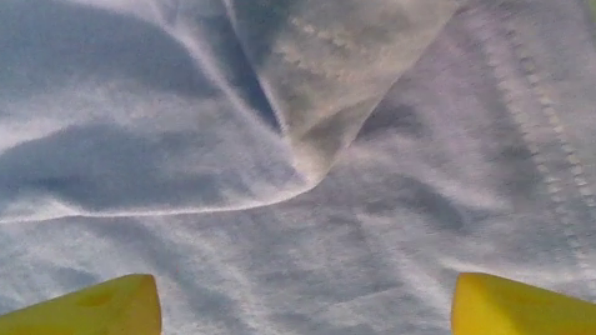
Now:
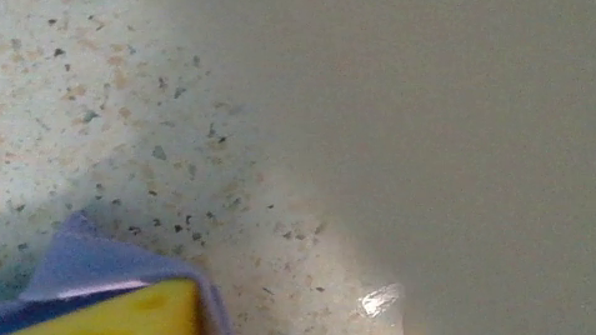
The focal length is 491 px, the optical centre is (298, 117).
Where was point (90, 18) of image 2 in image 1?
out of view
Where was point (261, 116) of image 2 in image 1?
out of view
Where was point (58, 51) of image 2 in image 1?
out of view
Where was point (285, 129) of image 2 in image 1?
out of view
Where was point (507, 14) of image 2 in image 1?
out of view
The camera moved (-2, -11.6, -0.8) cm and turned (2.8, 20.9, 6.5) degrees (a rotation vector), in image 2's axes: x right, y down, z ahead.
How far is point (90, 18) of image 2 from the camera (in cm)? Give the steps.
Match in image 1: out of view, so can't triangulate
Depth by eye ≈ 10.7 cm
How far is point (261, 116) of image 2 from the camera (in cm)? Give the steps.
Match in image 1: out of view, so can't triangulate
Depth by eye ≈ 11.5 cm
